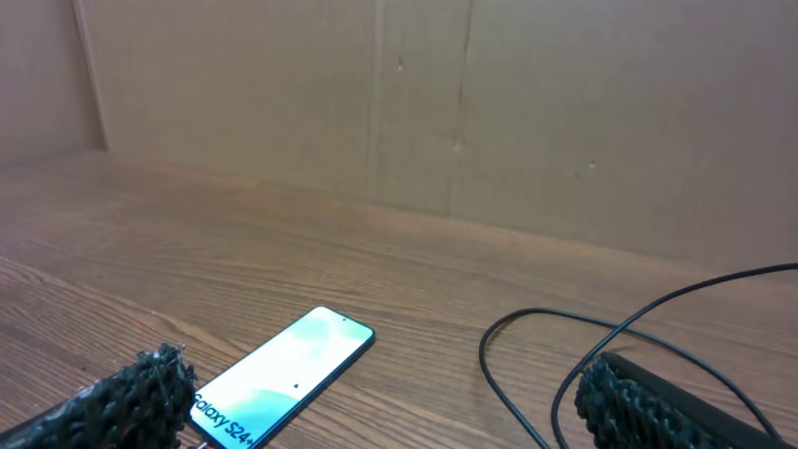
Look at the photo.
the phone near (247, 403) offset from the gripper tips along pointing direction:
14.6 cm
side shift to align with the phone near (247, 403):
left: 11.2 cm
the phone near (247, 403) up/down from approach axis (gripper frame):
down: 17.8 cm
